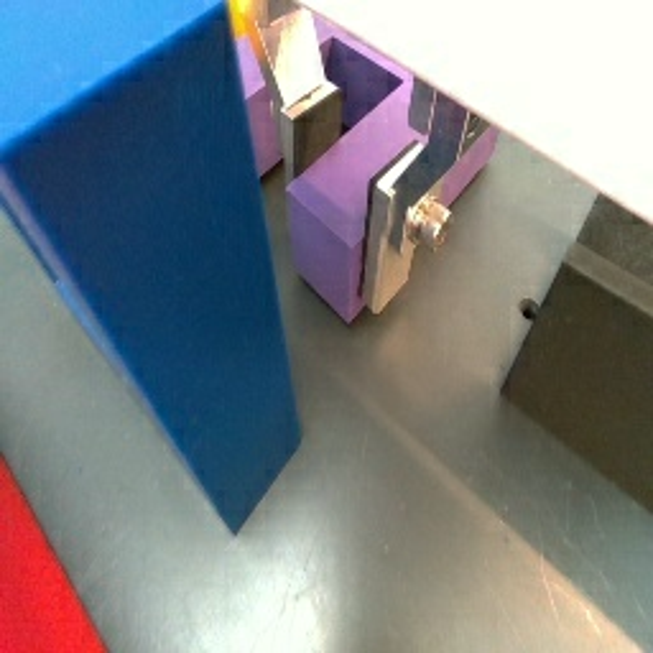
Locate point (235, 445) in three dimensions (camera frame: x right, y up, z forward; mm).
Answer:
(-20, -21, 97)

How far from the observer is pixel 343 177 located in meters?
0.15

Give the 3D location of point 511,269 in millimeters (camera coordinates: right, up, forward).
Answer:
(77, 18, 158)

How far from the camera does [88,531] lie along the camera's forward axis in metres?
0.12

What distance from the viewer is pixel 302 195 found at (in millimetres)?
145

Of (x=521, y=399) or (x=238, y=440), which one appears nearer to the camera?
(x=238, y=440)

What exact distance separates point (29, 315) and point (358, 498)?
0.466 ft

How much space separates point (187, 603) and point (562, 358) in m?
0.12

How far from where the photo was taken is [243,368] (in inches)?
3.40

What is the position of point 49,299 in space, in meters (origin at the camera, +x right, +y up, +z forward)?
(-0.111, 0.009, 0.163)

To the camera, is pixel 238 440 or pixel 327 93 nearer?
pixel 238 440

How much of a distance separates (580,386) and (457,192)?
0.09 meters

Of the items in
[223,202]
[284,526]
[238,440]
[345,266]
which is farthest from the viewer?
[345,266]

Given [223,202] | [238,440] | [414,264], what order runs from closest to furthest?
[223,202] < [238,440] < [414,264]

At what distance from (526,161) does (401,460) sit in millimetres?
131

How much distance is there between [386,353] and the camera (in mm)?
144

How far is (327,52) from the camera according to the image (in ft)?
0.66

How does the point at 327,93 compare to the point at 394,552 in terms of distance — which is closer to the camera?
the point at 394,552

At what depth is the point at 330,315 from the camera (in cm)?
15.2

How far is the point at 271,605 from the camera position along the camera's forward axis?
4.30 inches

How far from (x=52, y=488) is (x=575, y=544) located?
15.9 centimetres

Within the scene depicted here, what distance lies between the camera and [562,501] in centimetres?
11.8

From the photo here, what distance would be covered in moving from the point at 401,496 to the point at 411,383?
30 millimetres
